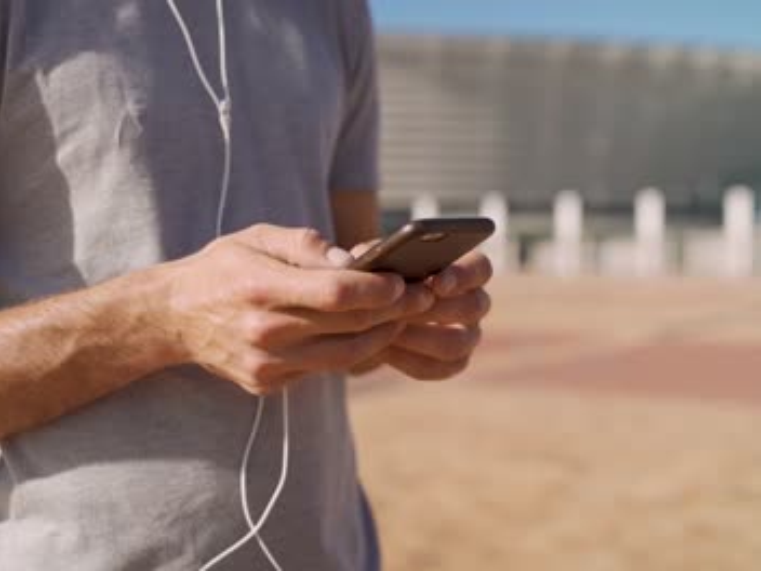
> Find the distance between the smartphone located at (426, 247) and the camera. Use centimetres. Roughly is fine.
102 cm
